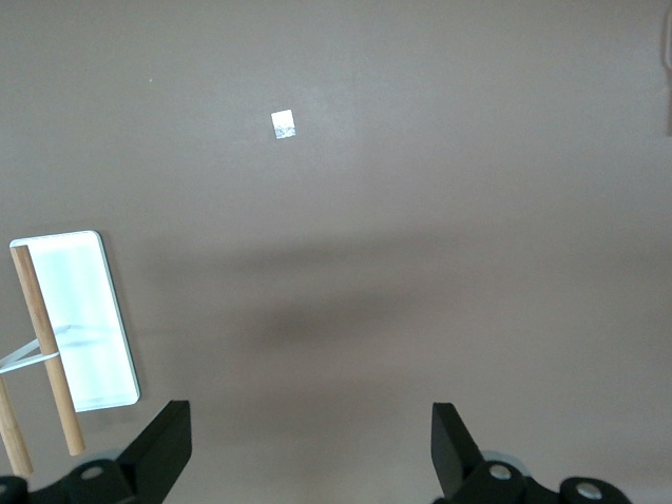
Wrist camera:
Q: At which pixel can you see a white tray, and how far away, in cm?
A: (94, 327), 53 cm
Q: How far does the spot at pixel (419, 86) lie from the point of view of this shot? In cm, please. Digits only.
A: 50
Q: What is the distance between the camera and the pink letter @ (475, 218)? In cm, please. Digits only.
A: Can't see any pink letter.
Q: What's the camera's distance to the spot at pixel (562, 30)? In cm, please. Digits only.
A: 50
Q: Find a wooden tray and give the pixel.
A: Can't see any wooden tray.
